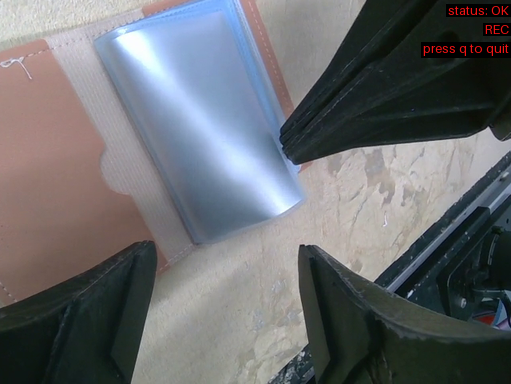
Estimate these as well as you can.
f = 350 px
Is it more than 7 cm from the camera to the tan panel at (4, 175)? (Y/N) Y
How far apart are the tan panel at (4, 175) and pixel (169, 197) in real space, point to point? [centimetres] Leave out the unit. 6.5
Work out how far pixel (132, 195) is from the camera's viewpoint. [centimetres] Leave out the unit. 14.9
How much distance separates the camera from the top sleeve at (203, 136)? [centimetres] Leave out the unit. 14.9
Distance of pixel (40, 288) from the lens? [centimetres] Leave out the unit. 13.0
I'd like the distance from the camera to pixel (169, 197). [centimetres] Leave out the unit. 16.0
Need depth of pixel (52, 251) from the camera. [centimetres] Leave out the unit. 13.1
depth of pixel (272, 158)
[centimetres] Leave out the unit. 16.3
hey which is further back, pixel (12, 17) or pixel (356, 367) pixel (12, 17)
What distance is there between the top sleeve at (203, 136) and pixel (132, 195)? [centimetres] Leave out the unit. 4.1
